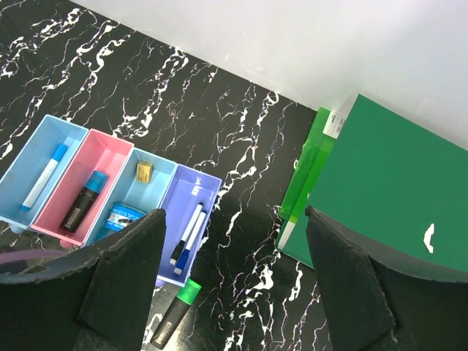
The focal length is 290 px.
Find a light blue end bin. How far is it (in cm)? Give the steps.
Location: (54, 131)
Edges: (4, 220), (67, 122)
Size in the image = sqrt((67 - 4)^2 + (220 - 122)^2) = 117 px
Real size ≈ 17.2 cm
Depth = focal length * real size / size in the image = 290 * 17.2 / 117 = 42.6 cm
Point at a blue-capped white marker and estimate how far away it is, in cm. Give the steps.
Location: (33, 195)
Edges: (24, 210), (64, 144)
Size in the image = sqrt((64 - 24)^2 + (210 - 144)^2) = 77 px
Real size ≈ 12.3 cm
Depth = focal length * real size / size in the image = 290 * 12.3 / 77 = 46.3 cm
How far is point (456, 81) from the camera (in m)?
0.416
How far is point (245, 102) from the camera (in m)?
0.586
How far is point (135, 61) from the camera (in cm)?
58.2
